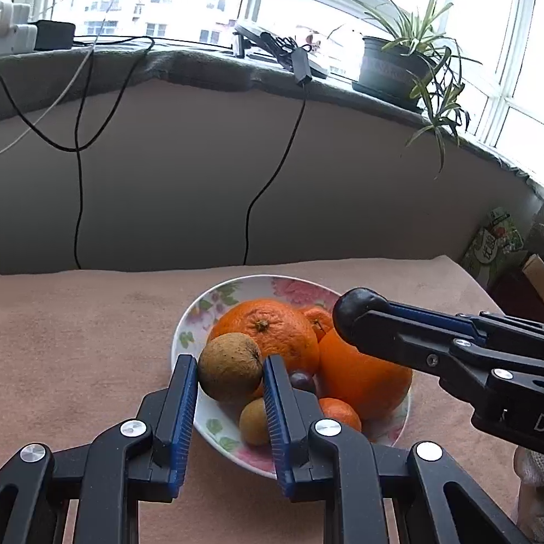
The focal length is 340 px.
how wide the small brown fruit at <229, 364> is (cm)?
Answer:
2.2
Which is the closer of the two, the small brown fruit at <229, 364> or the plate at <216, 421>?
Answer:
small brown fruit
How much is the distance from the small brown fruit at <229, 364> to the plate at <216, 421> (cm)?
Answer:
9.3
